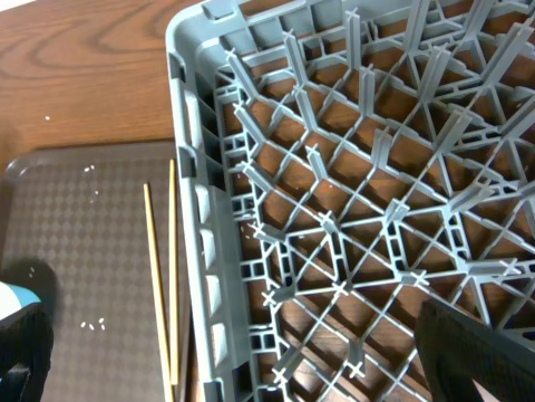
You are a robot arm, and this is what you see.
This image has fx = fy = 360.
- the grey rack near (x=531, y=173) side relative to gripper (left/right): Right.
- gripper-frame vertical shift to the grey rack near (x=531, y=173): Down 33 millimeters.
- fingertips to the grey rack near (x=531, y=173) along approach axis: 211 millimeters.
